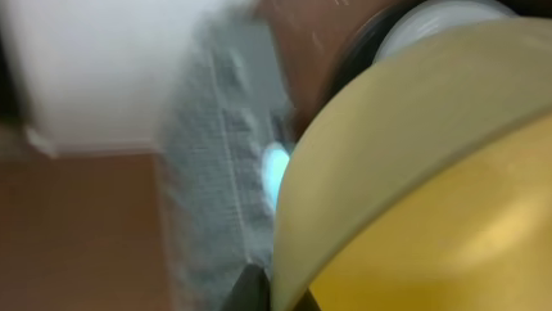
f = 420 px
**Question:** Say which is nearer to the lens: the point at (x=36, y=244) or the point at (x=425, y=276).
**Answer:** the point at (x=425, y=276)

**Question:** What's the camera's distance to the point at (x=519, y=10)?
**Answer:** approximately 28.0cm

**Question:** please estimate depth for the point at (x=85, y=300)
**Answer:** approximately 103.5cm

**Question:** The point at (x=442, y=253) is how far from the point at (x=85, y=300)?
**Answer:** approximately 108.5cm

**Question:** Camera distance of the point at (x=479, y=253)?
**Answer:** approximately 14.1cm

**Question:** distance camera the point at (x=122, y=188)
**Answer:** approximately 116.3cm

